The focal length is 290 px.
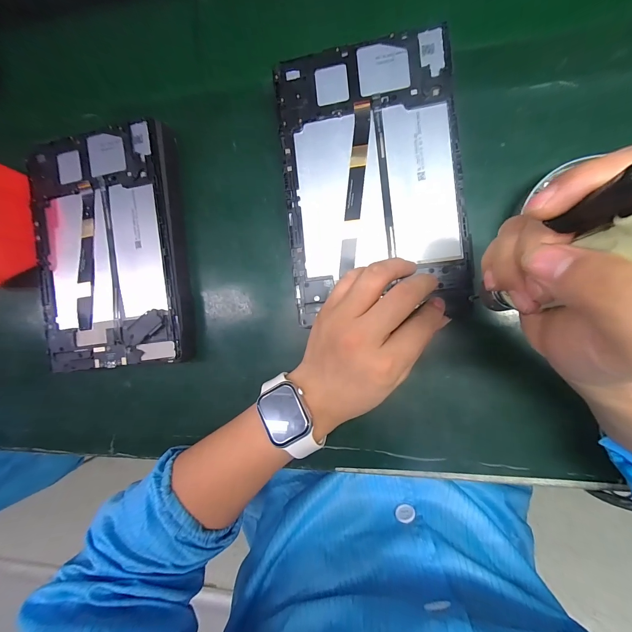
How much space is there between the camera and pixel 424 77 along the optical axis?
0.787ft

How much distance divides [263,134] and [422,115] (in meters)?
0.151

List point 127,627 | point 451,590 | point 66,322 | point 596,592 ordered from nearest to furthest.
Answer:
1. point 127,627
2. point 451,590
3. point 66,322
4. point 596,592

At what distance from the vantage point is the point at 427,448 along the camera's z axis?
269mm

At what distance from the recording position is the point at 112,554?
21.9 cm

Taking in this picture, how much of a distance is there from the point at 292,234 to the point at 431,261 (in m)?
0.124

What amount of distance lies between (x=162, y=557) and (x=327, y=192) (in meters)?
0.324

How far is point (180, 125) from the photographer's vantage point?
0.968ft

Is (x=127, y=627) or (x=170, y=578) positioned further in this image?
(x=170, y=578)

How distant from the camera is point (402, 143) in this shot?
0.246 m

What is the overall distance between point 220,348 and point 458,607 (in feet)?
1.023

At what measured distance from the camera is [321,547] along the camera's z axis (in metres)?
0.289

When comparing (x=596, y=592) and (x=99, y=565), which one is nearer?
(x=99, y=565)

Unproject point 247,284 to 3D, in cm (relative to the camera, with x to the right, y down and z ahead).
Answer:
(-7.0, -3.2, 29.4)

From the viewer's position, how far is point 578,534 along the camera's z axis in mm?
902

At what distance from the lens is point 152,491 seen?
23.5 centimetres

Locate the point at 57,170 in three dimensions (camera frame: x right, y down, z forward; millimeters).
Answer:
(-267, -150, 298)

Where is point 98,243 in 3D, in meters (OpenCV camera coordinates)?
(-0.220, -0.073, 0.292)

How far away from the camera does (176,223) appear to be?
0.292m

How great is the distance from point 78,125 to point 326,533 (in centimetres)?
49.6

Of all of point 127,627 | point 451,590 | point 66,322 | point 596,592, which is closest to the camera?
point 127,627

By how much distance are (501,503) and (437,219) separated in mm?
358
